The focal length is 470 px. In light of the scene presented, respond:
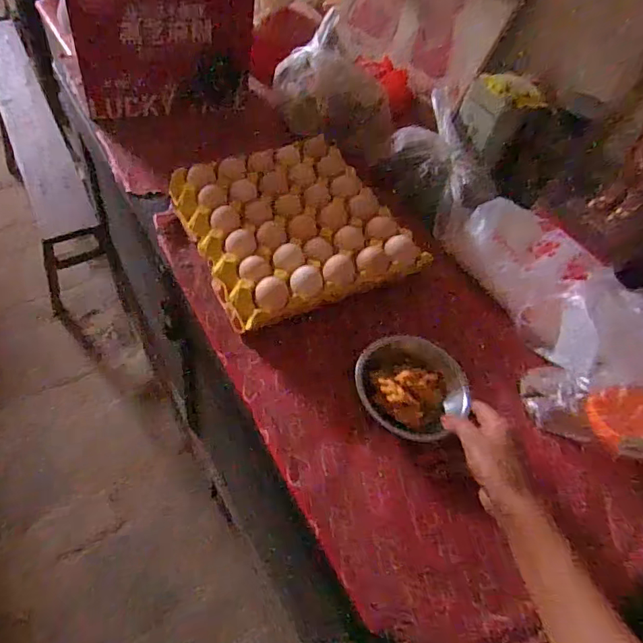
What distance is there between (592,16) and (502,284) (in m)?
0.362

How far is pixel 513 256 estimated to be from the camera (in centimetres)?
69.5

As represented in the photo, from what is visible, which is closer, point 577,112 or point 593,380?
point 593,380

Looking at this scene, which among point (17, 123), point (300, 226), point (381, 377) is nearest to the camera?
point (381, 377)

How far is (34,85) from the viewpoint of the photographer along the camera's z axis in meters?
1.414

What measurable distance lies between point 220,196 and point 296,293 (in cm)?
21.1

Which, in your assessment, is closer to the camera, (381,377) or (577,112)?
(381,377)

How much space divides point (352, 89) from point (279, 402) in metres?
0.544

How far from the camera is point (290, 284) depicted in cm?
59.8

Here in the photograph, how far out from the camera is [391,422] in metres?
0.557

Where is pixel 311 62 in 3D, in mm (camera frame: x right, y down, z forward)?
(-22, -443, 807)

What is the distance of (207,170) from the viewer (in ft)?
2.266

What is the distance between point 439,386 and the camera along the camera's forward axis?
0.606 meters

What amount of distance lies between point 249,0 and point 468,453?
2.415ft

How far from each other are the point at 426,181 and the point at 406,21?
38.3cm

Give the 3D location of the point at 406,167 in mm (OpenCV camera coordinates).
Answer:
(127, -241, 763)

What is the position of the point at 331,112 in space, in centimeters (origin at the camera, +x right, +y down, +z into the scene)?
(1.2, -35.0, 79.8)

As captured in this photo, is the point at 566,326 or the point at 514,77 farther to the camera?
the point at 514,77

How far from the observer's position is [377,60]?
3.014 feet

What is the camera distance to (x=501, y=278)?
0.692m

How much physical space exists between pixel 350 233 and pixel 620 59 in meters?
0.385

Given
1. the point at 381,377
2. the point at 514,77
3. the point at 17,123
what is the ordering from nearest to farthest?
the point at 381,377
the point at 514,77
the point at 17,123

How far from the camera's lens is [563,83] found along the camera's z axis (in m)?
0.721
